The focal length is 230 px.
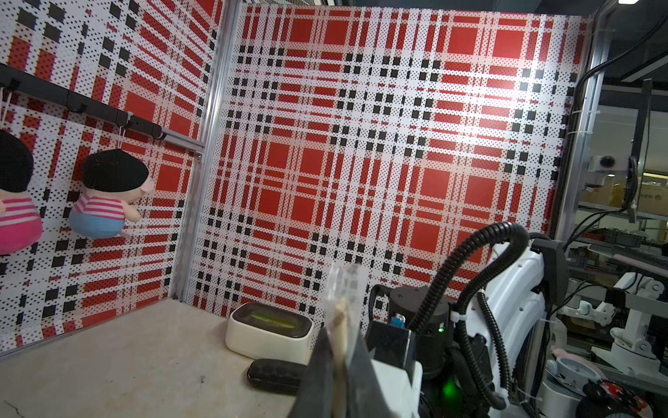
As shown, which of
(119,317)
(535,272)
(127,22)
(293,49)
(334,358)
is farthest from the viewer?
(293,49)

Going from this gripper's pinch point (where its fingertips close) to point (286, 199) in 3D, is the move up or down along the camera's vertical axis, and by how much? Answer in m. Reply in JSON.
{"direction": "up", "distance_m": 0.071}

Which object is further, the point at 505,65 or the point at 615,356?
the point at 615,356

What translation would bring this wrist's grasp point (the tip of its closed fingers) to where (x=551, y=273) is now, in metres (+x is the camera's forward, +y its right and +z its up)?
(0.260, 0.324, -0.044)

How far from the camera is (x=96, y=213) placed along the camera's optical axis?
0.455 m

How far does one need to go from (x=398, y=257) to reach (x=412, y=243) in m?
0.053

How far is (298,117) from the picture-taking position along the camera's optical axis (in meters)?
0.726

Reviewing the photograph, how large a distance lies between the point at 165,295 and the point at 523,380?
1.005 m

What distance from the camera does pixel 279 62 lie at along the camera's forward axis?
29.29 inches

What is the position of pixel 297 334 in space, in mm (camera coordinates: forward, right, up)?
(536, -91, -272)

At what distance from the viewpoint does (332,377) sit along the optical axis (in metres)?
0.065

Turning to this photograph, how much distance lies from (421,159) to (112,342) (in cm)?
82.0

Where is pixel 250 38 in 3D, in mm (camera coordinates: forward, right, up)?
(766, -285, 512)

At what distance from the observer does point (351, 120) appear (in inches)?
27.38

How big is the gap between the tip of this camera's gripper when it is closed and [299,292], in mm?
653

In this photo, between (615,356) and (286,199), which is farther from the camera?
(615,356)

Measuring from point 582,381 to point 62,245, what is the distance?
1.200m

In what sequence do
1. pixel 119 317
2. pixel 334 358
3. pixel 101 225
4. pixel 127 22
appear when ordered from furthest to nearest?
pixel 119 317, pixel 127 22, pixel 101 225, pixel 334 358

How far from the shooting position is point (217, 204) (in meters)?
0.768

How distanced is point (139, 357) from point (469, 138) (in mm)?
892

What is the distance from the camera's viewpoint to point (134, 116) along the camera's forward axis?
526 mm

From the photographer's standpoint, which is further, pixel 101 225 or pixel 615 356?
pixel 615 356

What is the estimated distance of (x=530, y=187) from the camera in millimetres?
602

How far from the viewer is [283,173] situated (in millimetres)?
728

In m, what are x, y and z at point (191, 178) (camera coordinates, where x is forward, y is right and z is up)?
(0.751, -0.467, 0.085)

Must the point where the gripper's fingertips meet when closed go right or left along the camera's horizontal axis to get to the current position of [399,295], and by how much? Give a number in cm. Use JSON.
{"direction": "right", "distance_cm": 6.7}

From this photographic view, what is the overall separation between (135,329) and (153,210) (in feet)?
0.927
